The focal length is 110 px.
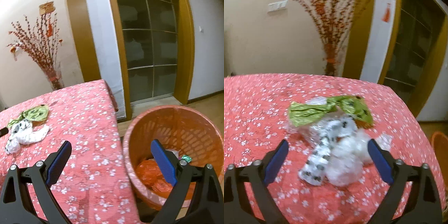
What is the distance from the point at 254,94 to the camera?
0.260 m

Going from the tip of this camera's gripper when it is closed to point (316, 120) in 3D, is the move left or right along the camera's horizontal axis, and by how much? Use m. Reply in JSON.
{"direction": "left", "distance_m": 0.023}

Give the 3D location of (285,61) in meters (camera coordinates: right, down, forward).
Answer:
(-0.417, -0.427, 0.740)

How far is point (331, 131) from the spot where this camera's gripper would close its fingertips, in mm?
34

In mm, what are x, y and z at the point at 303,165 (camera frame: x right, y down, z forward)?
(-50, 86, 147)

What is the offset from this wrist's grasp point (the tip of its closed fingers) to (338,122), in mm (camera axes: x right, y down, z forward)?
(13, -18, 44)

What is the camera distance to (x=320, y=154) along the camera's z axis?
14.1 cm

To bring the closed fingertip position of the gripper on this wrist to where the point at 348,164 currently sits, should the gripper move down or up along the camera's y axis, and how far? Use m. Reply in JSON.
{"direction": "down", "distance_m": 0.037}

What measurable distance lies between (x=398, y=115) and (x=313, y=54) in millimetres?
753

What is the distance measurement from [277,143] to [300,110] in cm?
7.6

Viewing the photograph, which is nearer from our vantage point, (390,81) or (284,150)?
(284,150)

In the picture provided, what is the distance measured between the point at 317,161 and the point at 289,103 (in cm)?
18.0

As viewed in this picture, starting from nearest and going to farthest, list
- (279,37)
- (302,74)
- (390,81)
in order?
(302,74), (279,37), (390,81)

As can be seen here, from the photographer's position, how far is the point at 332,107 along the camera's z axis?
0.203 m

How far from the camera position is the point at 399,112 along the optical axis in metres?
0.319

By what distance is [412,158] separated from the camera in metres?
0.183

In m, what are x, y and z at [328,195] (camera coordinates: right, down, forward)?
(-0.009, 0.120, 0.118)

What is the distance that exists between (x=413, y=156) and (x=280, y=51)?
0.999m

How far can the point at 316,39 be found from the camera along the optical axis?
26.30 inches

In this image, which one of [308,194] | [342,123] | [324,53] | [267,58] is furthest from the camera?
[267,58]

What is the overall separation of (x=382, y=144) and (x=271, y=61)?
0.966m

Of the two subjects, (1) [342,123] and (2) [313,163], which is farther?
(1) [342,123]

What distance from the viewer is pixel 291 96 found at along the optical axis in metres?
0.279

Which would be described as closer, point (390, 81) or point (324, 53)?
point (324, 53)

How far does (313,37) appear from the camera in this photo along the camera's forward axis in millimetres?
654

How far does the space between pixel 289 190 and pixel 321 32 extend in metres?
0.540

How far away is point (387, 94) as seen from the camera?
0.405 meters
